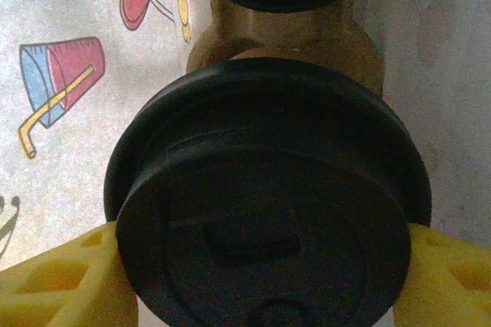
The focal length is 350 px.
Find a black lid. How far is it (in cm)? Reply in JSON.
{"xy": [267, 184], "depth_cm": 7.0}
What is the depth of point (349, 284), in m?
0.080
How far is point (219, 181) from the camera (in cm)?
7.0
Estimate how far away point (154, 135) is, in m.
0.084
